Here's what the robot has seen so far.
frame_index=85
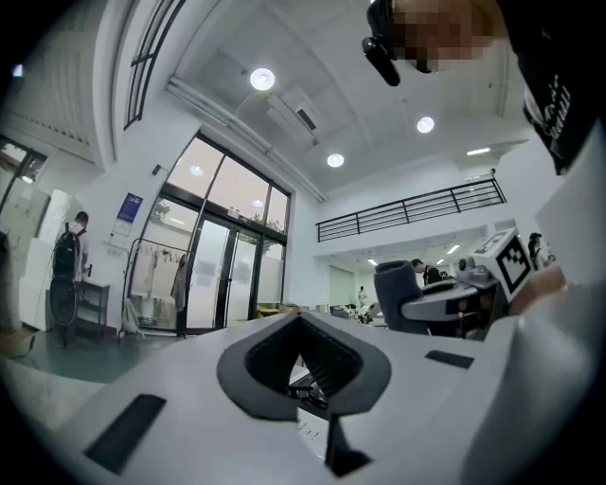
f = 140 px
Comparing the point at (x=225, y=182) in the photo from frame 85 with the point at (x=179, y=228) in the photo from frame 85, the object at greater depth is the point at (x=225, y=182) in the photo from frame 85.
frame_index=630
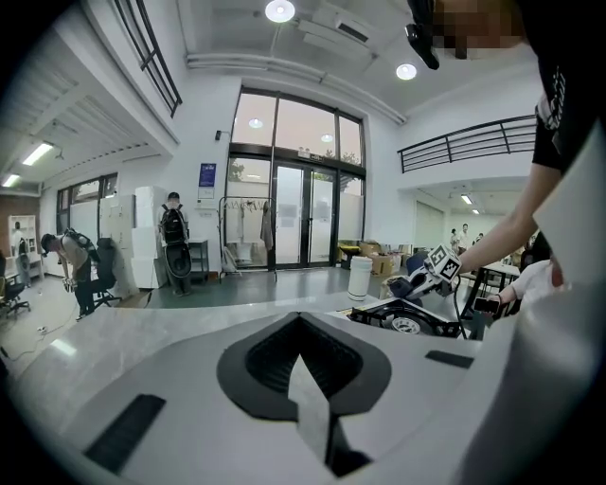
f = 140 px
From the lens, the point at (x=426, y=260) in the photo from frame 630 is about 0.36 m away.
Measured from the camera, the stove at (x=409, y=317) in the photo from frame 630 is 0.29 m away.
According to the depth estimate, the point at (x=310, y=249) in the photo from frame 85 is 4.71 m from the camera.
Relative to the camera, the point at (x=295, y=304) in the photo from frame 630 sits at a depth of 0.53 m.
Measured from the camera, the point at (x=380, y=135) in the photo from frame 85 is 3.65 m away.
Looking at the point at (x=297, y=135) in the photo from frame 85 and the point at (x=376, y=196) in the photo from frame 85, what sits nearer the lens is the point at (x=297, y=135) in the photo from frame 85.
